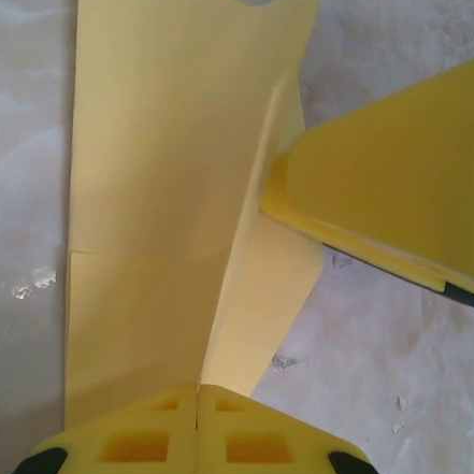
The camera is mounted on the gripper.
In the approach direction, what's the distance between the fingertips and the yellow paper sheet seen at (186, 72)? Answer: About 6.5 cm along the axis.
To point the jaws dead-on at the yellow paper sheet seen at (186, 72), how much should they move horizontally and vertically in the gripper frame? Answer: Shift 0.4 cm left and 6.5 cm up.
